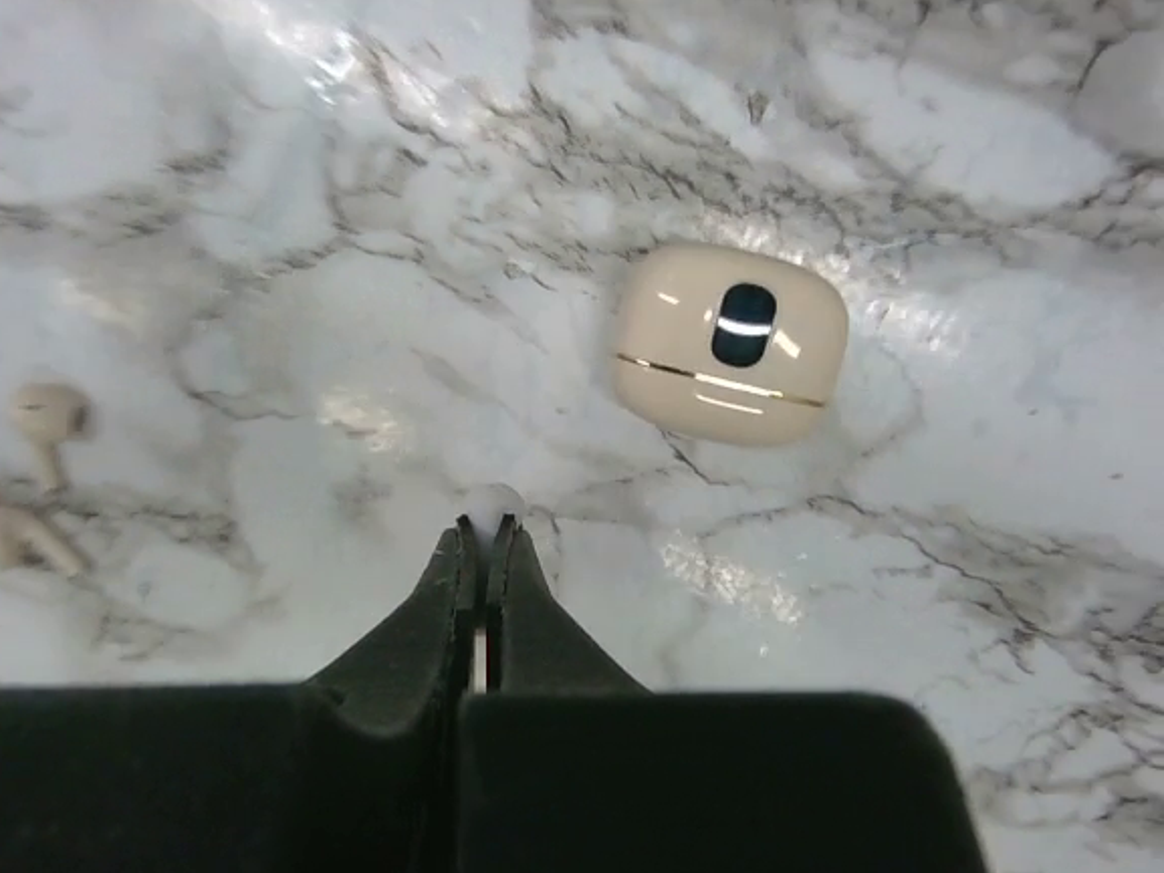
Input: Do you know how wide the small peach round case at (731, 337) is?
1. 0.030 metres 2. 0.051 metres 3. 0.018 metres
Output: 2. 0.051 metres
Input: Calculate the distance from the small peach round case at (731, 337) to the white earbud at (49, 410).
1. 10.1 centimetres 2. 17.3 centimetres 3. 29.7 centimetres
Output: 2. 17.3 centimetres
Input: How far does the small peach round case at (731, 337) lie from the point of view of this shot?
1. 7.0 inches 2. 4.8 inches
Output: 1. 7.0 inches
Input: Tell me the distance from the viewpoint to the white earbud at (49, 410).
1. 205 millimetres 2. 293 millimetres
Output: 1. 205 millimetres
